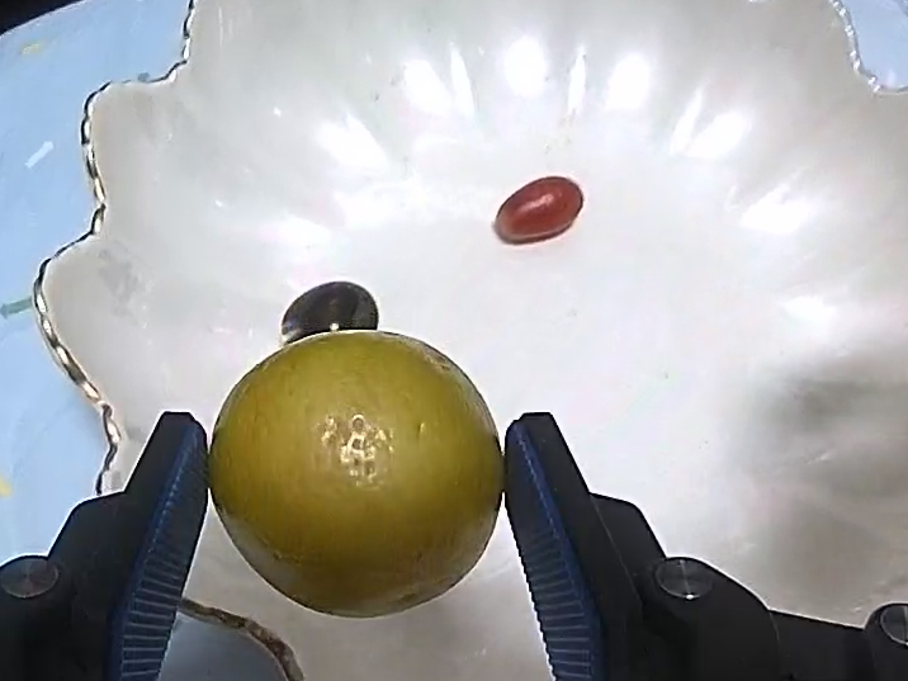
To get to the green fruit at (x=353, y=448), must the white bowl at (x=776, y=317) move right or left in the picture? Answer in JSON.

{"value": "left"}

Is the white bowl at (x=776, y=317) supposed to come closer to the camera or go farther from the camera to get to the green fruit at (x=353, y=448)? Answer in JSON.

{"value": "closer"}

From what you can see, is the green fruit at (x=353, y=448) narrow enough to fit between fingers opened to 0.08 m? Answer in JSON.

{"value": true}

